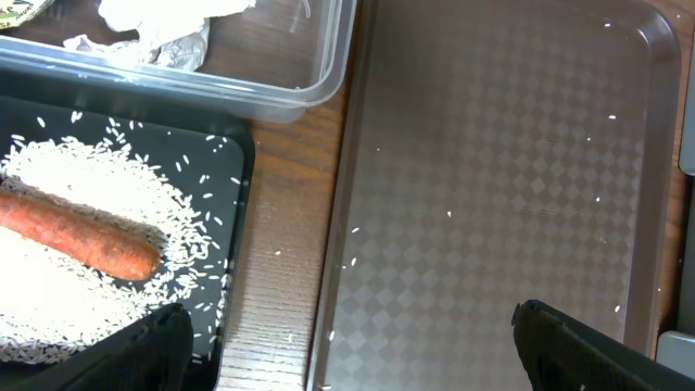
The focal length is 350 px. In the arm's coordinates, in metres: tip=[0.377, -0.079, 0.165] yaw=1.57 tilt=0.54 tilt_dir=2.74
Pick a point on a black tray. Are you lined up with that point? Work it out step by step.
Black tray: at (41, 96)
Where the gripper would land: (295, 249)
Gap right in the image ≈ -0.162 m
Gap up in the image ≈ 0.101 m
Image right, in the arm's axes = (cos(yaw), sin(yaw)) = (cos(1.57), sin(1.57)) = (0.001, 1.000)
Image up, in the arm's axes = (-sin(yaw), cos(yaw)) = (-1.000, 0.001)
Move = gap right × image right + gap up × image up = -0.162 × (0.001, 1.000) + 0.101 × (-1.000, 0.001) = (-0.101, -0.162) m
New position = tip + move = (0.377, -0.079) + (-0.101, -0.162) = (0.276, -0.241) m
Distance to move = √((-0.101)² + (-0.162)²) = 0.191 m
Lined up (within 0.02 m)? 0.191 ≥ 0.02, so no
